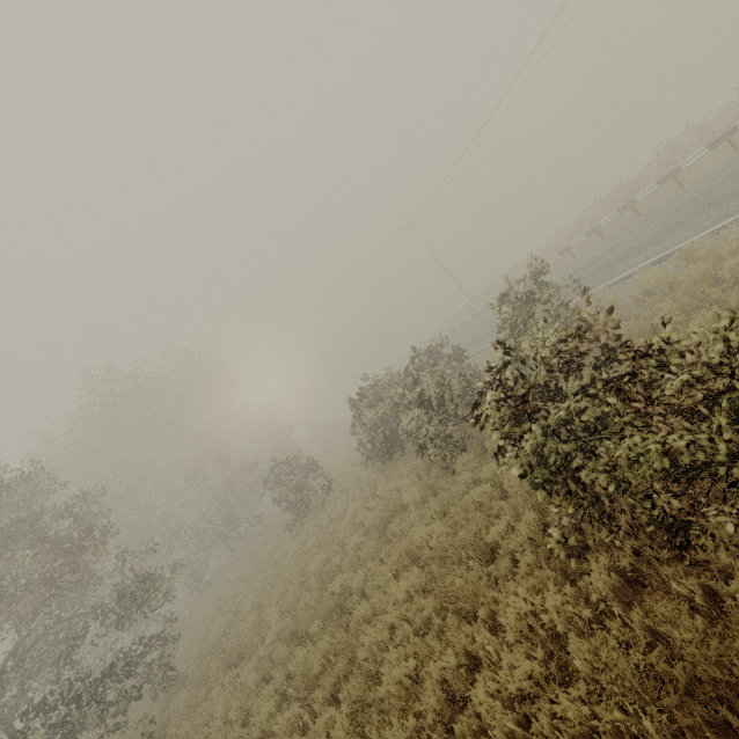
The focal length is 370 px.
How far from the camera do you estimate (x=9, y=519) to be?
35.1 ft

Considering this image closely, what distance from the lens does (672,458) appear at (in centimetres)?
385

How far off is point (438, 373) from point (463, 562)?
8.58 metres

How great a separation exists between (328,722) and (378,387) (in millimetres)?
9972

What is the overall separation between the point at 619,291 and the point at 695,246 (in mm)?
2250

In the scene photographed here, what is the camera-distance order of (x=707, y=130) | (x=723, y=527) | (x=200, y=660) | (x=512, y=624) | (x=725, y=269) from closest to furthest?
(x=723, y=527) → (x=512, y=624) → (x=725, y=269) → (x=200, y=660) → (x=707, y=130)

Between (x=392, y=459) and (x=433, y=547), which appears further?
(x=392, y=459)

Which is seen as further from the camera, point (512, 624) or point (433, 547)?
point (433, 547)

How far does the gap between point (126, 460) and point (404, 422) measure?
24.8m

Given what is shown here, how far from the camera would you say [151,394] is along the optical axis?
101ft

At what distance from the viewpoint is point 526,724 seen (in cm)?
397

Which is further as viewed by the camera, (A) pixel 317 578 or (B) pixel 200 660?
(B) pixel 200 660

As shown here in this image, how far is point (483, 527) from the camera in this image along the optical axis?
6.82 meters

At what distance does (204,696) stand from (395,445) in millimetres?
9984

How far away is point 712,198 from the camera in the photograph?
11.6 m

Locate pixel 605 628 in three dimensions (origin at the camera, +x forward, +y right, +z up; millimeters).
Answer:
(4273, 2722, -2991)

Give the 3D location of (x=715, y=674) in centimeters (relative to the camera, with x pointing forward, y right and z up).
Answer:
(281, 262, -232)

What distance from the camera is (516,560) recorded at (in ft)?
20.4

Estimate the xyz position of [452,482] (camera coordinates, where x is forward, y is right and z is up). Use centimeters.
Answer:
(964, 216, -295)

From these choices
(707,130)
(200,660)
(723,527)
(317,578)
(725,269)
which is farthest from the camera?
(707,130)

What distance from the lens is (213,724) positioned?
8.63 m

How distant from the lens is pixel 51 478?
1338cm
